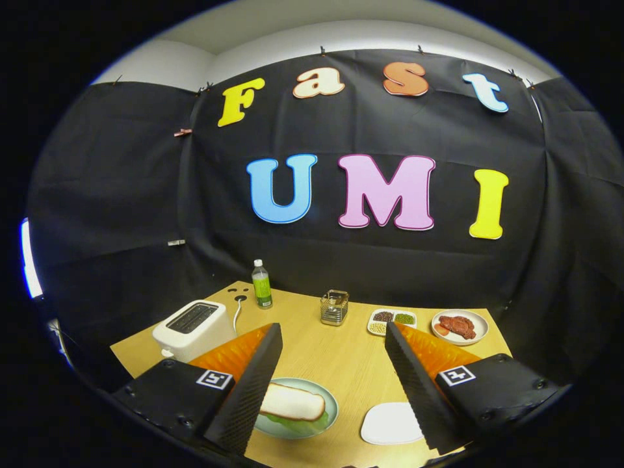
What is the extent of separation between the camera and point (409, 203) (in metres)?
0.679

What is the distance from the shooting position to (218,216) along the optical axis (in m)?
1.007

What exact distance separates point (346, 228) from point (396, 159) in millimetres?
345

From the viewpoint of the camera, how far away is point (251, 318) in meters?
0.683

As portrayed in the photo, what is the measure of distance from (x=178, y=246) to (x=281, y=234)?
0.639 meters

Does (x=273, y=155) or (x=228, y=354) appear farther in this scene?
(x=273, y=155)

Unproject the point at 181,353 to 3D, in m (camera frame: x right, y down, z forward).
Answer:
(-0.272, 0.266, 0.298)

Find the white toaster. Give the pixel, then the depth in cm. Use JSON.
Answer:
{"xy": [194, 328], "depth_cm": 37.4}

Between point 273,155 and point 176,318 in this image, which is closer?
point 176,318

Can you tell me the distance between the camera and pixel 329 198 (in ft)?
2.568

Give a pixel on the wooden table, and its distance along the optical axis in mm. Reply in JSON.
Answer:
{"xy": [330, 357], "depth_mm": 472}

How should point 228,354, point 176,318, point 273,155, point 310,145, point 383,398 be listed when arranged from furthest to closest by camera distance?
point 273,155 > point 310,145 > point 176,318 > point 383,398 > point 228,354

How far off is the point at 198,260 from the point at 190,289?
0.685 feet

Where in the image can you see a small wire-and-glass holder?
[334,307]

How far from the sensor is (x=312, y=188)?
0.800 meters

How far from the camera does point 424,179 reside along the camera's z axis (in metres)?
0.642

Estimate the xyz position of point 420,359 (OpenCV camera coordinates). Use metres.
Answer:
(0.054, 0.074, 0.081)

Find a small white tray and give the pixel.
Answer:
(390, 424)

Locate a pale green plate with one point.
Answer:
(331,405)

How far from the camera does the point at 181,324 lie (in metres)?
0.382

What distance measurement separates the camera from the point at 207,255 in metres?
1.055

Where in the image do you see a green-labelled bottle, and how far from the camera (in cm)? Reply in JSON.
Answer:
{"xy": [262, 283], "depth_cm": 73.8}

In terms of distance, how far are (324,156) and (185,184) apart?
31.87 inches
